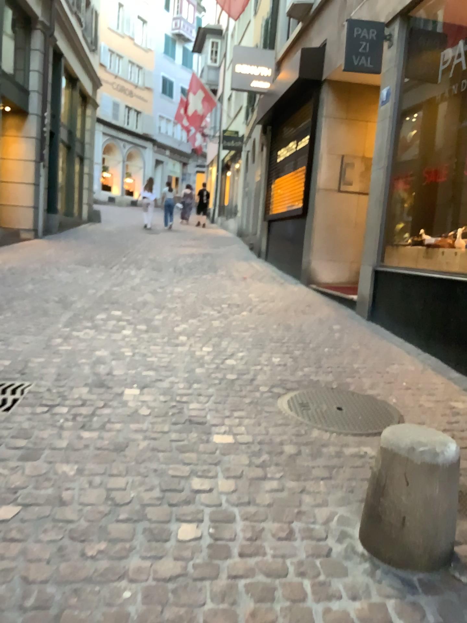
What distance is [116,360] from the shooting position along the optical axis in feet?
12.3

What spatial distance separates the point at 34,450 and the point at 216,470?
2.73ft

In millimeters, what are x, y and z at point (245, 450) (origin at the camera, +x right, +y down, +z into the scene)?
(63, 700, 2523)

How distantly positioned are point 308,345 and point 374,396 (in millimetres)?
1167

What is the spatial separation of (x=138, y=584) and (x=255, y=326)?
135 inches

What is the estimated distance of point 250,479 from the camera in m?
2.27

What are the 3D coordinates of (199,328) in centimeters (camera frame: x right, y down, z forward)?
(-30, 21, 470)

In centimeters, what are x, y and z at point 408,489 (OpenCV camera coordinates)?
(58, 61, 173)

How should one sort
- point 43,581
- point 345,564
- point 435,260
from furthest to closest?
point 435,260, point 345,564, point 43,581

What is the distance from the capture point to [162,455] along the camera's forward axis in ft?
7.94

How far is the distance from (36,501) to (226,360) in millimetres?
2068

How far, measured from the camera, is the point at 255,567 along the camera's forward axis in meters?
1.72

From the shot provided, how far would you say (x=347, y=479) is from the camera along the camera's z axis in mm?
2320

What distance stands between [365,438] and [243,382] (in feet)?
3.25

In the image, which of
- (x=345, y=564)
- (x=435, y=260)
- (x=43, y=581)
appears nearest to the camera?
(x=43, y=581)

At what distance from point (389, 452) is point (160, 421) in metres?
1.36

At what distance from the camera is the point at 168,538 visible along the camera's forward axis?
184 centimetres

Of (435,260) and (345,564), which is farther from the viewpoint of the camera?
(435,260)

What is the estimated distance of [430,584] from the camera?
5.61 feet

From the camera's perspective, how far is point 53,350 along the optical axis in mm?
3836

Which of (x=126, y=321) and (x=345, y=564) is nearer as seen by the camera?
(x=345, y=564)

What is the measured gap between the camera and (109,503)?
2.02 m
